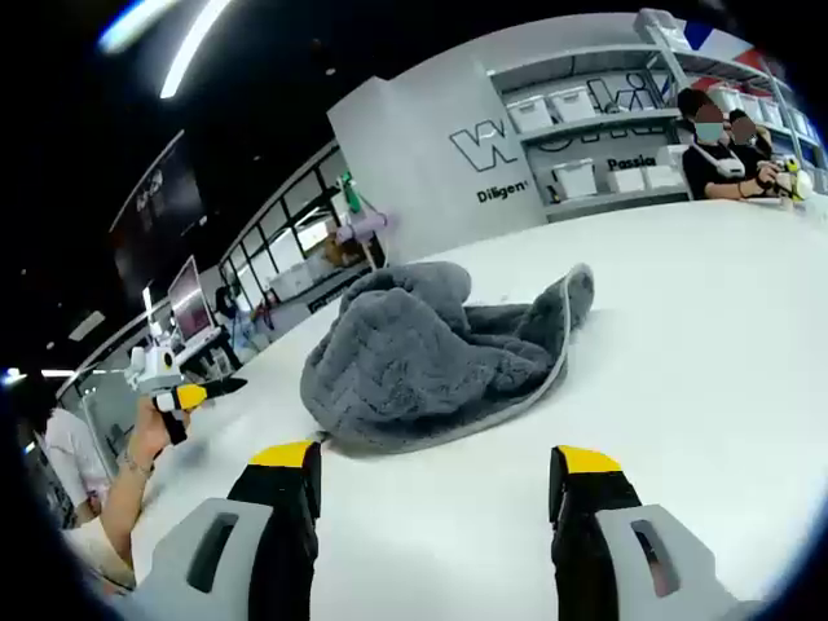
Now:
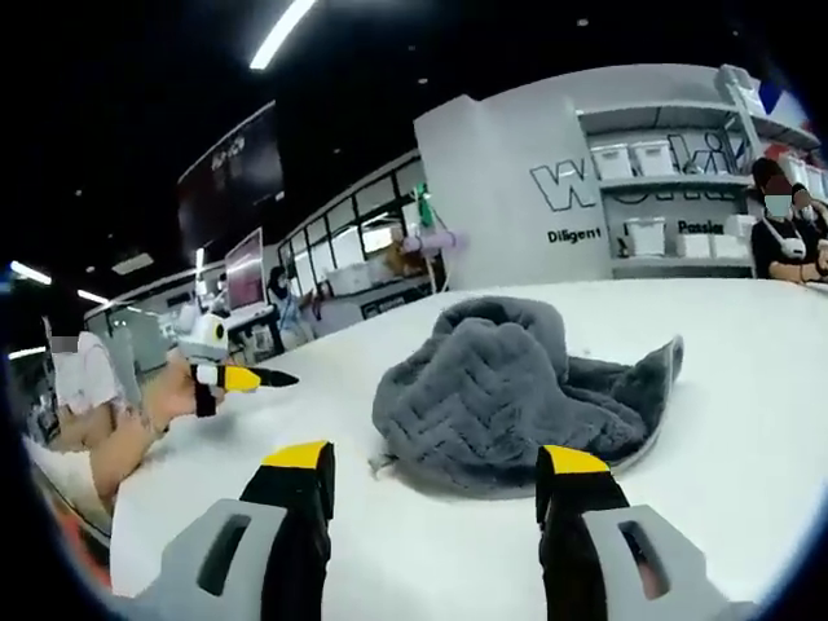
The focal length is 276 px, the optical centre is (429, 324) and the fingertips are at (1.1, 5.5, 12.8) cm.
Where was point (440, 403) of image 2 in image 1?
[343, 373]
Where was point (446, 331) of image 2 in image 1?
[346, 309]
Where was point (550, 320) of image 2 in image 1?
[439, 277]
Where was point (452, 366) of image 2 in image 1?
[347, 339]
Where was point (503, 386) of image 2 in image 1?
[390, 346]
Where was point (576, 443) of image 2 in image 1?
[471, 386]
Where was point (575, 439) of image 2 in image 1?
[468, 382]
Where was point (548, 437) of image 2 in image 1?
[439, 385]
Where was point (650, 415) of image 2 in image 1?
[553, 347]
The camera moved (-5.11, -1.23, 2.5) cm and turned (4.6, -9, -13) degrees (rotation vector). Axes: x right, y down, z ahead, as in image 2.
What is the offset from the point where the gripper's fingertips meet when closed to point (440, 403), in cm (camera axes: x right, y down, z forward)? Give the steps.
Match in image 1: (343, 373)
Lens distortion: too large to triangulate
Depth ≈ 18.7 cm
Right of the camera ≈ 0.7 cm
Down from the camera ≈ 5.5 cm
Offset = (right, down, depth) − fingertips = (0.7, 5.5, 18.7) − (1.1, 5.5, 12.8) = (-0.4, 0.0, 5.9) cm
Would the fingertips close on that exact spot? no
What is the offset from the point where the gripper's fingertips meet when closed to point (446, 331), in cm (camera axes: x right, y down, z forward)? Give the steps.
Match in image 1: (346, 309)
Lens distortion: small
With the camera's turn undone = (346, 309) rotated by (-4.6, 9, 13) degrees = (394, 318)
Disparity in x = 394 − 446 = -52 px
Pixels from centre = 394 − 429 = -35 px
Depth = (focal length × move right − pixels from centre × move ahead) ÷ disparity = (276 × (-5.11) − (-35) × 2.5) ÷ (-52) = (-1410.36 − (-87.5)) ÷ (-52) = -1322.86 ÷ (-52) = 25.4 cm
Right of the camera = (x − centre x) × depth ÷ focal length = (446 − 429) × 25.4 ÷ 276 = 1.6 cm
Down from the camera = (y − centre y) × depth ÷ focal length = (331 − 324) × 25.4 ÷ 276 = 0.6 cm
Offset = (right, down, depth) − fingertips = (1.6, 0.6, 25.4) − (1.1, 5.5, 12.8) = (0.5, -4.9, 12.6) cm
Would the fingertips close on that exact spot? no
